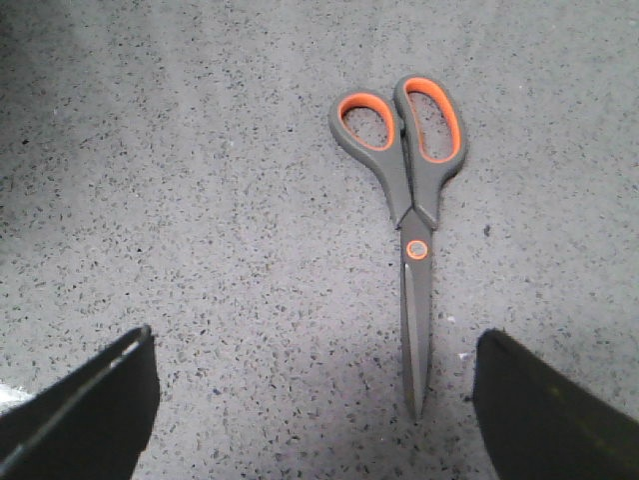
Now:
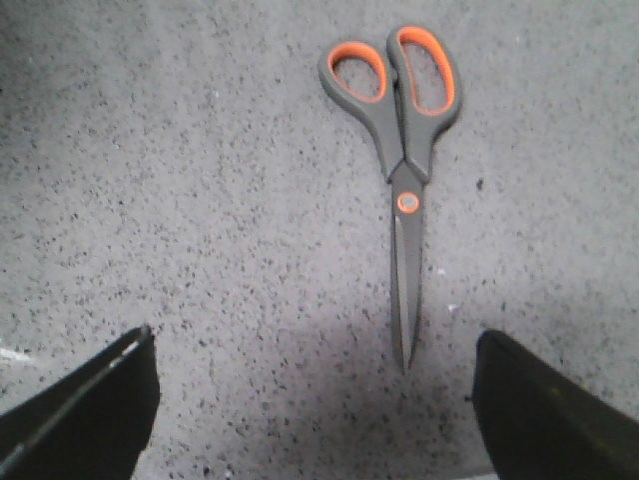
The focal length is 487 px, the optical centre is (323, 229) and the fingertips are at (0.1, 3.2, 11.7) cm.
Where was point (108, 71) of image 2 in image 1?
[128, 122]
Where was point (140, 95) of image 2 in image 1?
[159, 145]
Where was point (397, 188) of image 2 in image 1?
[406, 235]
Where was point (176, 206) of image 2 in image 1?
[192, 253]
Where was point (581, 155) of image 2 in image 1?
[586, 201]
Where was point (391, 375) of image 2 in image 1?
[404, 426]
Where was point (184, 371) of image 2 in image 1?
[198, 420]
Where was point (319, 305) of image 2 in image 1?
[330, 353]
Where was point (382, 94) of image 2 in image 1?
[390, 142]
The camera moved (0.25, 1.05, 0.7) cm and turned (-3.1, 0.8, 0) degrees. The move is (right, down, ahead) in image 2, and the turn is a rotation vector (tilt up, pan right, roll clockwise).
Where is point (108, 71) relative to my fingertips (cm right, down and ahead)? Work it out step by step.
Match in image 1: (128, 122)
Lens distortion: small
With the camera's turn undone = (128, 122) rotated by (3.1, -0.8, 0) degrees = (117, 93)
Disparity in y = 93 - 71 = 22 px
Pixels from centre = 93 - 229 = -136 px
Depth = (focal length * move down - pixels from centre * move ahead) / disparity = (487 * 1.05 - (-136) * 0.7) / 22 = (511.35 - (-95.2)) / 22 = 606.55 / 22 = 27.6 cm
Right of the camera ~ -12.0 cm
Down from the camera ~ -8.8 cm
Offset = (right, down, depth) - fingertips = (-12.0, -8.8, 27.6) - (0.1, 3.2, 11.7) = (-12.1, -12.0, 15.9) cm
If I closed now, would that point be between the fingertips? no
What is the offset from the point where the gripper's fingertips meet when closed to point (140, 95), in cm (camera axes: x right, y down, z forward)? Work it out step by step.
Match in image 1: (159, 145)
Lens distortion: small
With the camera's turn undone = (159, 145) rotated by (3.1, -0.8, 0) degrees = (150, 117)
Disparity in y = 117 - 95 = 22 px
Pixels from centre = 117 - 229 = -112 px
Depth = (focal length * move down - pixels from centre * move ahead) / disparity = (487 * 1.05 - (-112) * 0.7) / 22 = (511.35 - (-78.4)) / 22 = 589.75 / 22 = 26.8 cm
Right of the camera = (x - centre x) * depth / focal length = (140 - 323) * 26.8 / 487 = -10.1 cm
Down from the camera = (y - centre y) * depth / focal length = (95 - 229) * 26.8 / 487 = -7.4 cm
Offset = (right, down, depth) - fingertips = (-10.1, -7.4, 26.8) - (0.1, 3.2, 11.7) = (-10.2, -10.6, 15.1) cm
If I closed now, would that point be between the fingertips? no
